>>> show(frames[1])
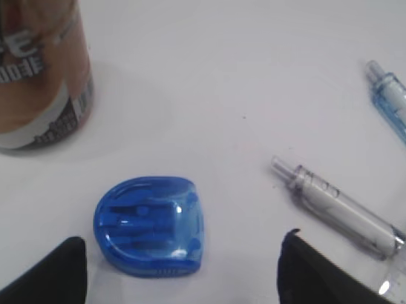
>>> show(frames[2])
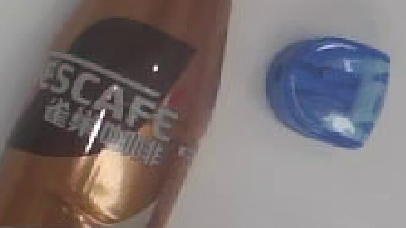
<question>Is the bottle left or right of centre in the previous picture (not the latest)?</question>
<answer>left</answer>
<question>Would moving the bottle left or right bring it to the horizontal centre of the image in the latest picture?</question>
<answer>right</answer>
